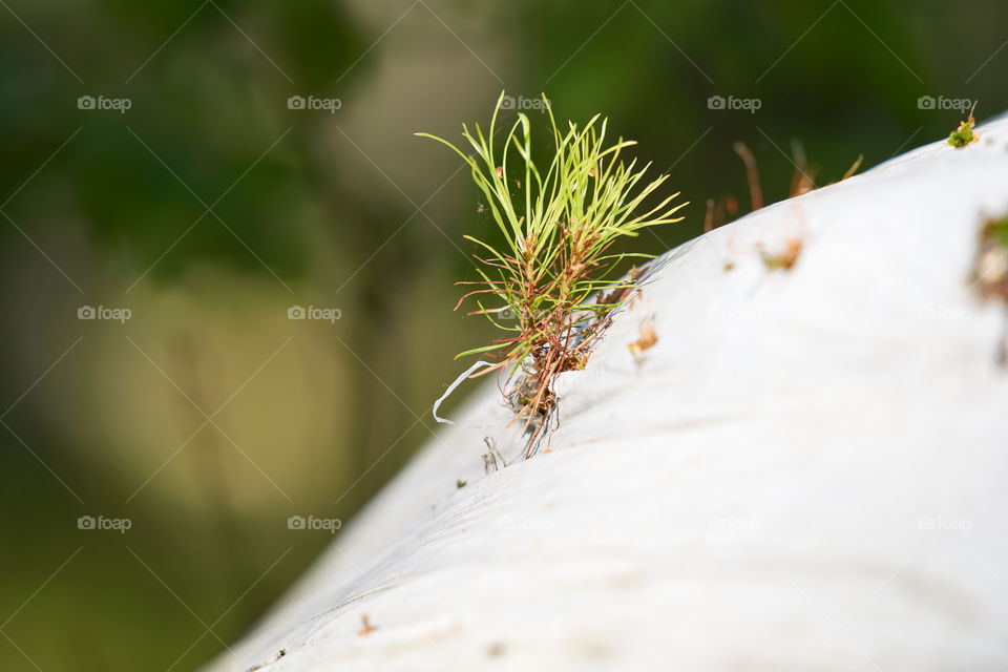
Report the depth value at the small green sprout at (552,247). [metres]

0.155

